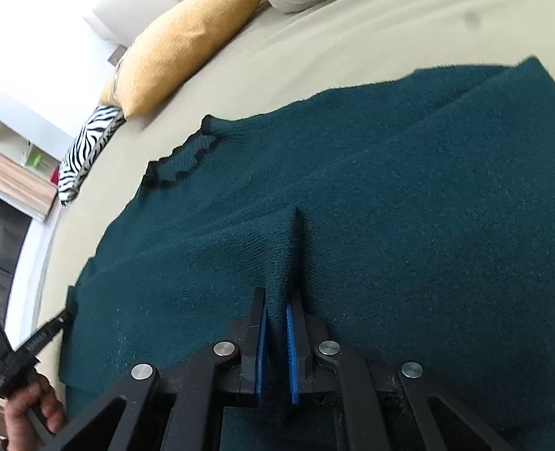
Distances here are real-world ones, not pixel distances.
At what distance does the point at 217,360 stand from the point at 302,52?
0.295 meters

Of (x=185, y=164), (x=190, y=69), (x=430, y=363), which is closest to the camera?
(x=430, y=363)

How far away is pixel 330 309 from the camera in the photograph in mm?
111

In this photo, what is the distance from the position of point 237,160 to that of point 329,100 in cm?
8.2

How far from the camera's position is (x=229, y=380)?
6.4cm

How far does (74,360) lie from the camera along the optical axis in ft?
0.723

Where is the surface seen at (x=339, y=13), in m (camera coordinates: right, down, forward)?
(0.080, -0.274, 0.254)

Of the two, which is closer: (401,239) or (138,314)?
(401,239)

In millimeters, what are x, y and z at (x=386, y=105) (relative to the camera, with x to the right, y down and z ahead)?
(67, -74, 141)

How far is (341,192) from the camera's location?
5.11 inches

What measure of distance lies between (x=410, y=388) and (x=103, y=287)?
27.8 centimetres

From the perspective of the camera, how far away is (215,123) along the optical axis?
0.786 ft

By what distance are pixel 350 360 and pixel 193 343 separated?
10.7cm

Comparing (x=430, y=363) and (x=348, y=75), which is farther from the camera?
(x=348, y=75)

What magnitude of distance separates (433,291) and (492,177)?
60mm

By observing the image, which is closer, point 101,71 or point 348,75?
point 348,75

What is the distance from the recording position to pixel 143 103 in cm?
45.7

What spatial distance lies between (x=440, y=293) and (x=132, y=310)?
0.689 ft

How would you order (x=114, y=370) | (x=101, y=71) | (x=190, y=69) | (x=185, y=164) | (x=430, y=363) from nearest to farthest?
1. (x=430, y=363)
2. (x=114, y=370)
3. (x=185, y=164)
4. (x=190, y=69)
5. (x=101, y=71)

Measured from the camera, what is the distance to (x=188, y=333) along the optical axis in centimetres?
14.7

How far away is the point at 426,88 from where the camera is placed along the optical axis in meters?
0.128

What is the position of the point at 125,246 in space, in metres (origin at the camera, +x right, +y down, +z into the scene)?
(-0.160, 0.022, 0.247)

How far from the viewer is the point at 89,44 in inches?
54.36
